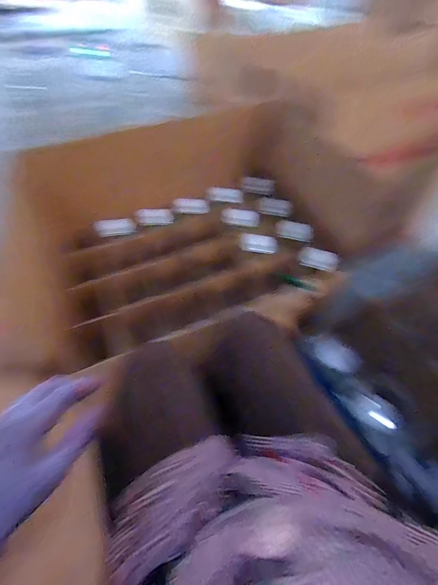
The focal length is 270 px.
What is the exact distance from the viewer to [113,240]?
768 millimetres

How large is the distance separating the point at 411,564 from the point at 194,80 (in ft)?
8.462

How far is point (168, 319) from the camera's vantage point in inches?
26.26

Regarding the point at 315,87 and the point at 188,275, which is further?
the point at 315,87

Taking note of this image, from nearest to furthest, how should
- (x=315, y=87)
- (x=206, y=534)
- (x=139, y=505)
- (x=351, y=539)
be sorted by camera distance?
1. (x=351, y=539)
2. (x=206, y=534)
3. (x=139, y=505)
4. (x=315, y=87)

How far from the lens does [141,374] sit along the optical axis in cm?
53.9

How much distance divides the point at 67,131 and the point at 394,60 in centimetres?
218.7

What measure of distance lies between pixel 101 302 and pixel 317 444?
0.574m

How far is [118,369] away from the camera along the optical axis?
0.523 meters

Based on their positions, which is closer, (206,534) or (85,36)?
(206,534)

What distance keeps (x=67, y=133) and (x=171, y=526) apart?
260.1 cm

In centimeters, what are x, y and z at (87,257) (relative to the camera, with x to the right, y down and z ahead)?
(-35.4, -9.4, 73.4)

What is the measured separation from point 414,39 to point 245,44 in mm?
762

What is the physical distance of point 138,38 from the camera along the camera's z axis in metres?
1.898

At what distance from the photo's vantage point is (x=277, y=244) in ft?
2.304

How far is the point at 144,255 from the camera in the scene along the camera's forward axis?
79.7 centimetres

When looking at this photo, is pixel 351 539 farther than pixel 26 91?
No

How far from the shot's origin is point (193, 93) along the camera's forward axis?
6.878 ft

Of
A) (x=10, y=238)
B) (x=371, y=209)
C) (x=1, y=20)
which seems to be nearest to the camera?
(x=10, y=238)

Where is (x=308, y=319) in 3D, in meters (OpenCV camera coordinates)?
(0.240, 0.072, 0.729)

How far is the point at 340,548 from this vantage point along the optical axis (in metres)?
0.221

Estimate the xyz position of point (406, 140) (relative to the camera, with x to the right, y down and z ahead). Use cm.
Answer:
(80.1, -64.6, 116.0)

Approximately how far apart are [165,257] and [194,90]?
1949mm
